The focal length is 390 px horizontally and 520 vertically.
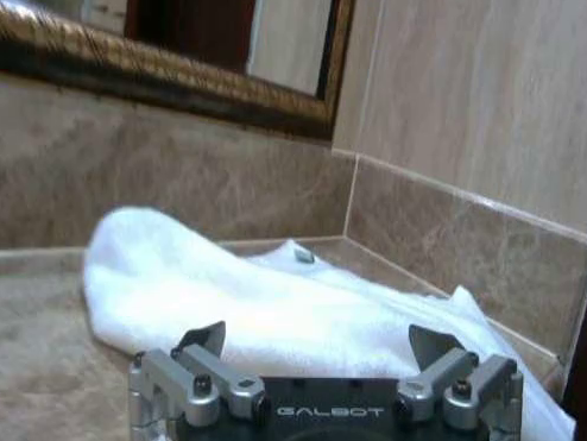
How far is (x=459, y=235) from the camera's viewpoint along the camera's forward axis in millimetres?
540

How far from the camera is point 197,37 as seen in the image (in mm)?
1249

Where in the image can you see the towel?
[294, 303]

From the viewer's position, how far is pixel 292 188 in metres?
0.576

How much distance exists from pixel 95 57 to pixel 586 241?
549mm

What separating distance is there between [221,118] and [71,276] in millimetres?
213

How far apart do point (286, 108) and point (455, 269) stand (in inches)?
11.39

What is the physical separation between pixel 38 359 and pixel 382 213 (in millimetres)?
491

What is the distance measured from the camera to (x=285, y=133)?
0.552 metres

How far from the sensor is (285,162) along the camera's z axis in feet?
1.832

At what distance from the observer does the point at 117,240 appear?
0.323 m

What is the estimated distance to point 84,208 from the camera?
15.29 inches

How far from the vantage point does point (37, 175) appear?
0.356 m

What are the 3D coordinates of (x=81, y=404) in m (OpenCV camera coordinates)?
(-0.121, 0.078, 0.223)

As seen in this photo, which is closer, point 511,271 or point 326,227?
point 511,271

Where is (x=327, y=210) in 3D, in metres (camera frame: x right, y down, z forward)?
(0.056, -0.012, 0.637)

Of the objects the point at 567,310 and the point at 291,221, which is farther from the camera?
the point at 291,221

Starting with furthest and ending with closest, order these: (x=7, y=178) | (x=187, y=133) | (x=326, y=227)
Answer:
1. (x=326, y=227)
2. (x=187, y=133)
3. (x=7, y=178)
